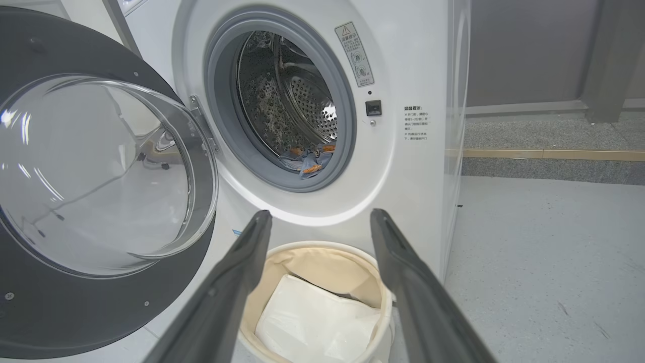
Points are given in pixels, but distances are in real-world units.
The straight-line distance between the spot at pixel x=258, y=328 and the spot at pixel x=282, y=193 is 29.0 cm.
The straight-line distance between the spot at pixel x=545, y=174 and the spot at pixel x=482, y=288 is 55.5 cm.
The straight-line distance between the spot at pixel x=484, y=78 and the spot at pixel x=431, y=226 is 97.5 cm.
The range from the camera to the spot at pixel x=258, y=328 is 50.5 cm.
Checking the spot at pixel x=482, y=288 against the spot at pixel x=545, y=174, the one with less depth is the spot at pixel x=482, y=288.
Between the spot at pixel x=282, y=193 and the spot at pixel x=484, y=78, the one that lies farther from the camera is the spot at pixel x=484, y=78.
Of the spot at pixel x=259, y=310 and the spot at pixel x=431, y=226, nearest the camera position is the spot at pixel x=431, y=226.
